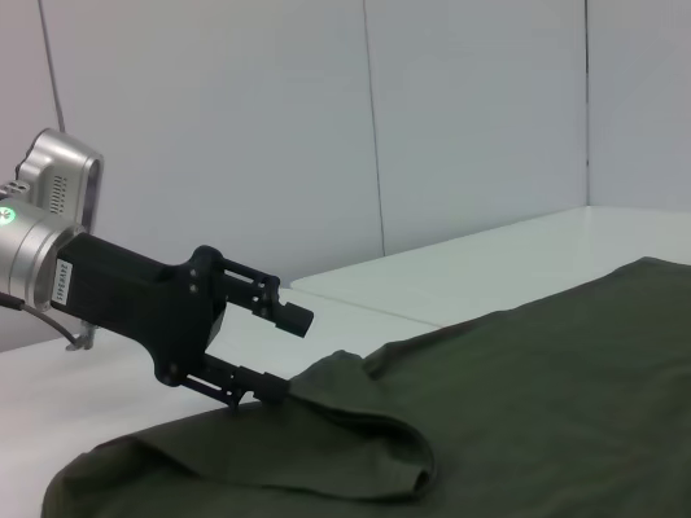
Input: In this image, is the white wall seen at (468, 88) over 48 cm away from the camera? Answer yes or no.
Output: Yes
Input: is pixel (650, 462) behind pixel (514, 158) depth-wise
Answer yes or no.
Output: No
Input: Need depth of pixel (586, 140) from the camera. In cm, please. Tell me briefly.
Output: Depth: 127.1 cm.
